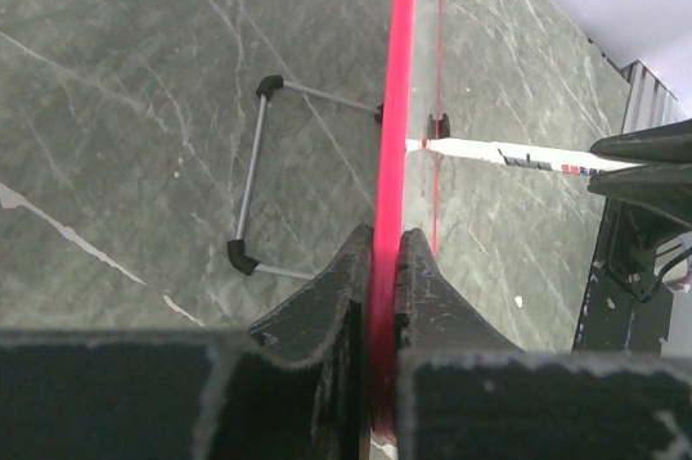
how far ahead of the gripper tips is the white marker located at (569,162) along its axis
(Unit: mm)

Measured along the approach axis, the fingertips are short of the white marker located at (569,162) by 81mm.

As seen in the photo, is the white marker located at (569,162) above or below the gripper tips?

In the photo, the white marker located at (569,162) is above the gripper tips.

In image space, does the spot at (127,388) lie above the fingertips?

No.

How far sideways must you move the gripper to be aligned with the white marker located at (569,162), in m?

Laterally, the white marker located at (569,162) lies away from the gripper tips by 0.075m to the right.

